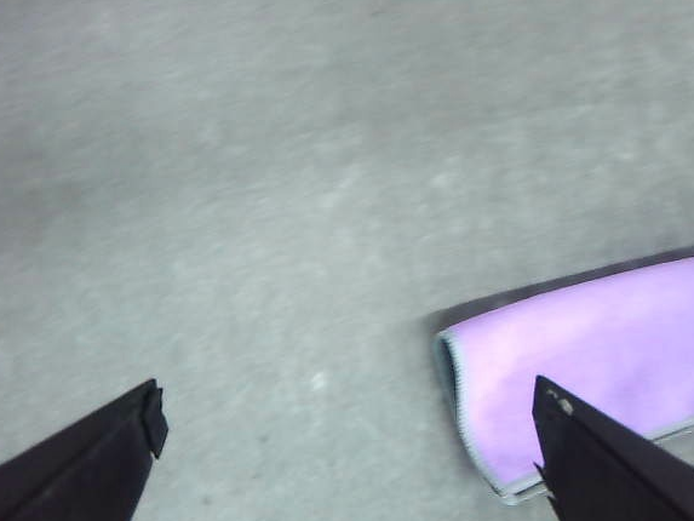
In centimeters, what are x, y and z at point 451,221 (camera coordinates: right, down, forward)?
(6.7, -2.5, 35.5)

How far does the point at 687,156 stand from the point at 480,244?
0.184 meters

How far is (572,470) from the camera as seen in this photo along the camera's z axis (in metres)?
0.105

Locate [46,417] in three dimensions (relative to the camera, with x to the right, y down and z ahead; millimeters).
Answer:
(-155, 81, 285)

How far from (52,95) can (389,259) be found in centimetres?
21.0

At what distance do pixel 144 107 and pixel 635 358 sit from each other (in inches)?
13.63

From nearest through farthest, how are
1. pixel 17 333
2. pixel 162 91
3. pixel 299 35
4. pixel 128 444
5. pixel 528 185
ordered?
pixel 128 444 → pixel 17 333 → pixel 162 91 → pixel 299 35 → pixel 528 185

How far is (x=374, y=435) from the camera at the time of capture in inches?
12.92

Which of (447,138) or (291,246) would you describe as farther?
(447,138)

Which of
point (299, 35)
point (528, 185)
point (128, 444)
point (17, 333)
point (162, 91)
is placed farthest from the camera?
point (528, 185)

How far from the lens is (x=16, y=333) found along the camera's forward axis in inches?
11.25

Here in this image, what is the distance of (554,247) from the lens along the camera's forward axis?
0.373 meters

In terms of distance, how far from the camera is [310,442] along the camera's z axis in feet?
1.045

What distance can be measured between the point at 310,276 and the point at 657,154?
0.272m

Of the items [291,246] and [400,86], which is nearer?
[291,246]

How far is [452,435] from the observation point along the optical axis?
1.115 feet

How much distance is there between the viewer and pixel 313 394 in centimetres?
32.2

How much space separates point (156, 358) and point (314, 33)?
21.6 centimetres

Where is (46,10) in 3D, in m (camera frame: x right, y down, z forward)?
(-0.165, -0.137, 0.304)

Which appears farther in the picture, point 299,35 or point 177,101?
point 299,35

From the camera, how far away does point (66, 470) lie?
8.6 centimetres

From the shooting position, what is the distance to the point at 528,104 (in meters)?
0.378

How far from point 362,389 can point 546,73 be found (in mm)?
250
